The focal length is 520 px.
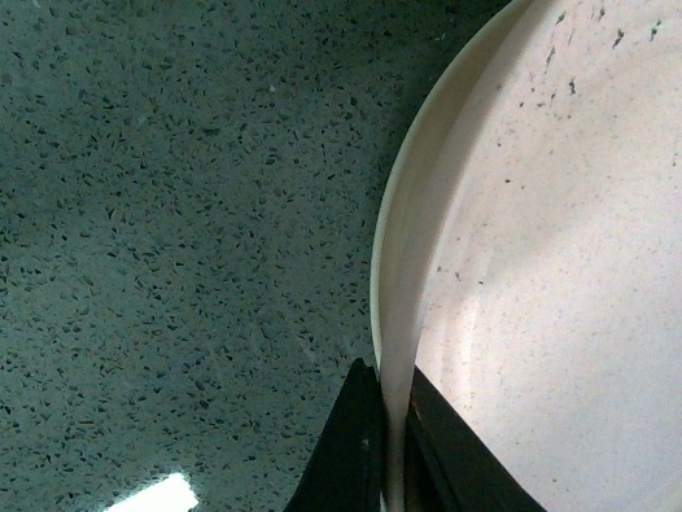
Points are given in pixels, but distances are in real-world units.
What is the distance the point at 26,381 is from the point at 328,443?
14.2cm

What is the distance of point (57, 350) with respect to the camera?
17.0 centimetres

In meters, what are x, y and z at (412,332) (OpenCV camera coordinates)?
(0.012, 0.012, 0.083)

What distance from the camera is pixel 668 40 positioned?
12.4 cm

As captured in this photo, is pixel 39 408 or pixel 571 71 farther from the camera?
pixel 39 408

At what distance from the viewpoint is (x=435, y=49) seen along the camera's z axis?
18.6cm

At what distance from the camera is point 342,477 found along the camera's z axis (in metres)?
0.068

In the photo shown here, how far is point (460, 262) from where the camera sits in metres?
0.120

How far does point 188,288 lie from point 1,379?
0.068 meters

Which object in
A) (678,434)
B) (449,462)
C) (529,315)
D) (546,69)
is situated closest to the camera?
(449,462)

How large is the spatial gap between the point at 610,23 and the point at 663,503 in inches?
6.01

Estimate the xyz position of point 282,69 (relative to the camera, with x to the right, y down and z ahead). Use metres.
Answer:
(-0.020, -0.063, 0.175)

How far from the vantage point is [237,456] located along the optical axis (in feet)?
0.625

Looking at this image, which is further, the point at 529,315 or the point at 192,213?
the point at 192,213

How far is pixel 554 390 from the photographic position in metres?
0.141

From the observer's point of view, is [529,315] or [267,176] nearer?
[529,315]

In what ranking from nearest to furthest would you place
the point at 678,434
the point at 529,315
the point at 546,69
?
the point at 546,69 < the point at 529,315 < the point at 678,434

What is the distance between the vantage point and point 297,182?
0.594ft

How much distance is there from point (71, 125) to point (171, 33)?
43mm

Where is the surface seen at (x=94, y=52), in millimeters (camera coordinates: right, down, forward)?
(-78, -64, 161)

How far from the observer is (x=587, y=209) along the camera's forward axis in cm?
13.3

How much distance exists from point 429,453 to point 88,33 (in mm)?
160

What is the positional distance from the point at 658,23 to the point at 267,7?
11.3cm
